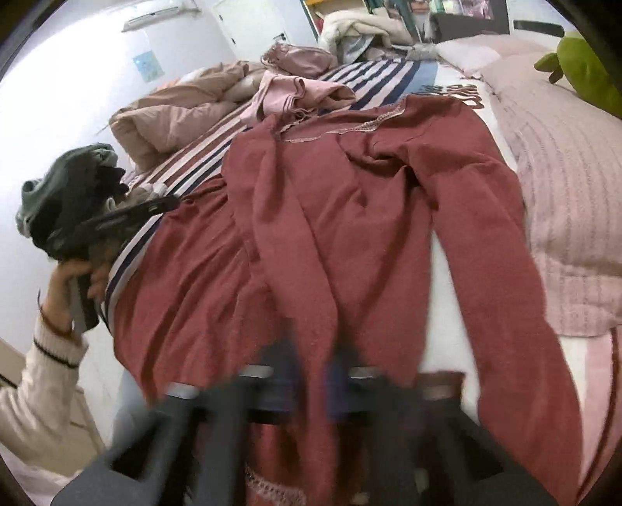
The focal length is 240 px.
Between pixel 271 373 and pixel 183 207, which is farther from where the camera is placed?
pixel 183 207

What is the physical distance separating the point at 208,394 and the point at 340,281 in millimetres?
98

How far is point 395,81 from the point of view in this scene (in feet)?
1.55

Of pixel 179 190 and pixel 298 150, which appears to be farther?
pixel 179 190

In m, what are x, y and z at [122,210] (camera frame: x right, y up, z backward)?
(-0.191, 0.057, -0.192)

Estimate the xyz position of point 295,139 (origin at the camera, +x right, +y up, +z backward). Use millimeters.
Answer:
(-15, 196, -338)

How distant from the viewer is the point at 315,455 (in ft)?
0.28

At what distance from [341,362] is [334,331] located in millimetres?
28

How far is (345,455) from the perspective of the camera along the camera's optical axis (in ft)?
0.28

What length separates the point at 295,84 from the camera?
392 millimetres

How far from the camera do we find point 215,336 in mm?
153

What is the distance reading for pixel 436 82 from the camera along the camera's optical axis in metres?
0.40

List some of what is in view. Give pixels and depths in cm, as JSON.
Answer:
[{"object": "red garment", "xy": [350, 218], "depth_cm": 16.8}]

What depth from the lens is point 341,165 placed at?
0.22 m

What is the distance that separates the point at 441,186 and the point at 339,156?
12.0 centimetres

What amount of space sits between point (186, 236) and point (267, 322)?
0.537 feet

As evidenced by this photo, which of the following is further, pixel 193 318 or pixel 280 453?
pixel 193 318

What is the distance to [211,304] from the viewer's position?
0.556 ft
